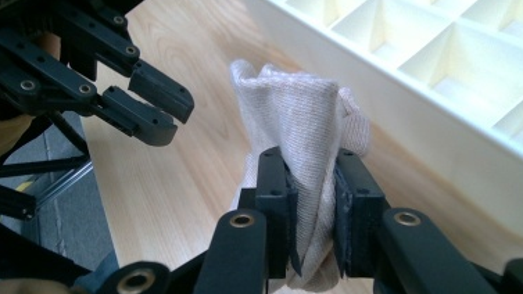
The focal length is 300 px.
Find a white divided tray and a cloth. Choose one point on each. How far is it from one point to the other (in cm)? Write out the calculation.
White divided tray: at (450, 53), depth: about 18.9 cm
Cloth: at (303, 118), depth: about 8.5 cm
Gap in the image plane: about 11.4 cm
Depth gap = 18.9 - 8.5 = 10.4 cm
Distance = sqrt(gap in the image plane^2 + depth gap^2) = sqrt(11.4^2 + 10.4^2) = 15.4 cm
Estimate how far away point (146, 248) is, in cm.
22.7
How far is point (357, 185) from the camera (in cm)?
7.8
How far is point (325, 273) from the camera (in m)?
0.096
